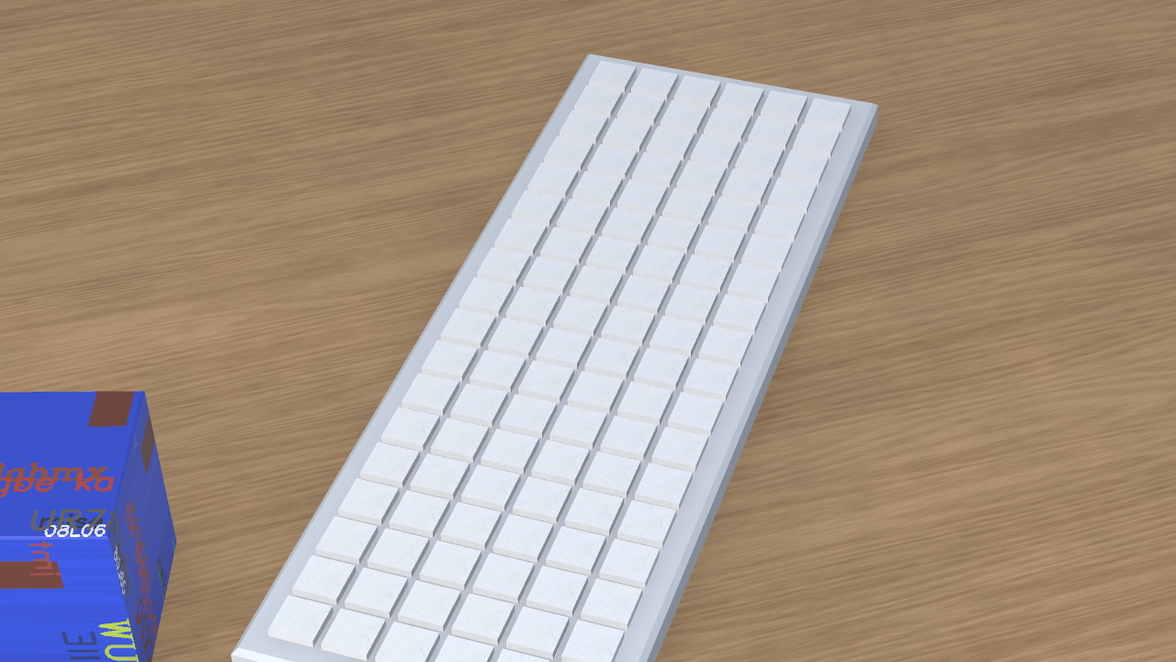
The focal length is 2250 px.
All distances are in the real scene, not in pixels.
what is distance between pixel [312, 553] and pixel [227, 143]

0.260m

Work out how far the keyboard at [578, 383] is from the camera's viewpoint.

0.817m

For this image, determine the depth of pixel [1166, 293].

0.872m

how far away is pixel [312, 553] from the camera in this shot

0.762m

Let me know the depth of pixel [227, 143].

0.961m

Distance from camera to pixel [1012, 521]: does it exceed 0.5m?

yes

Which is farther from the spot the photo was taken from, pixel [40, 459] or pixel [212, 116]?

pixel [212, 116]

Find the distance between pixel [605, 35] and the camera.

1.016m

